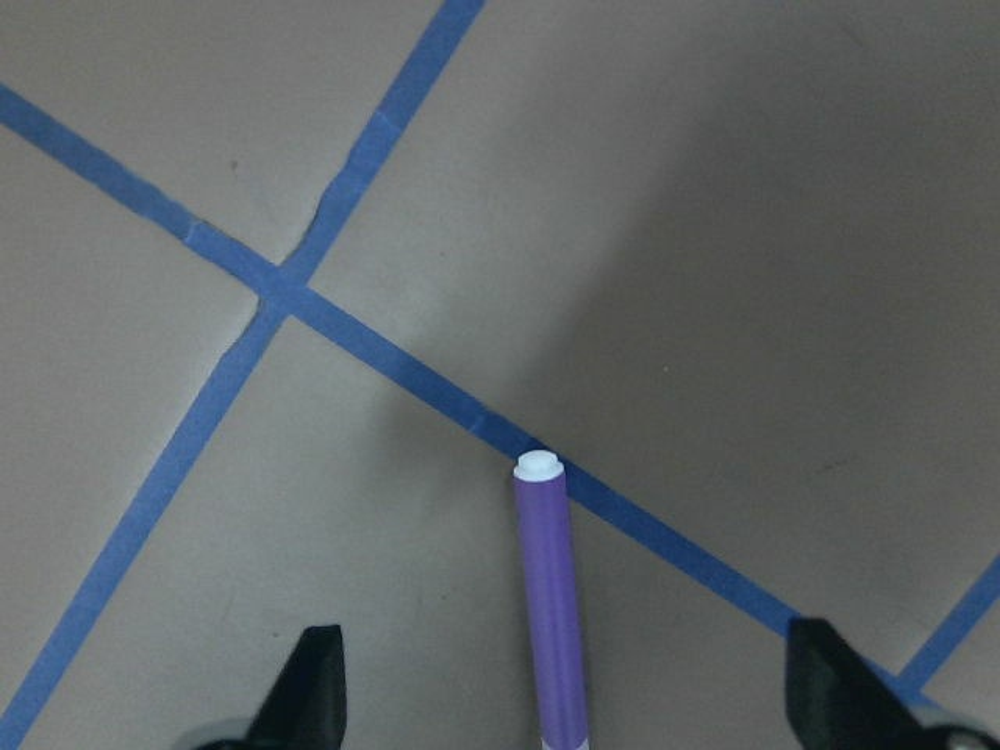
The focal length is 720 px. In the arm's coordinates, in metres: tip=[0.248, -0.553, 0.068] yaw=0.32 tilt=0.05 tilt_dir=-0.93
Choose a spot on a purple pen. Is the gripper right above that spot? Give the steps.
Purple pen: at (539, 477)
Going straight down, the gripper lands at: (543, 535)
Offset right in the image: about -0.001 m
Offset up in the image: about 0.019 m
Image right, in the arm's axes = (cos(yaw), sin(yaw)) = (cos(0.32), sin(0.32)) = (0.949, 0.315)
Image up, in the arm's axes = (-sin(yaw), cos(yaw)) = (-0.315, 0.949)
Move = offset right * image right + offset up * image up = -0.001 * (0.949, 0.315) + 0.019 * (-0.315, 0.949) = (-0.007, 0.018) m
Goal = tip + move = (0.248, -0.553) + (-0.007, 0.018) = (0.241, -0.535) m
Distance to move = sqrt((-0.007)^2 + 0.018^2) = 0.019 m
Lined up (within 0.02 m)? 0.019 < 0.02, so yes
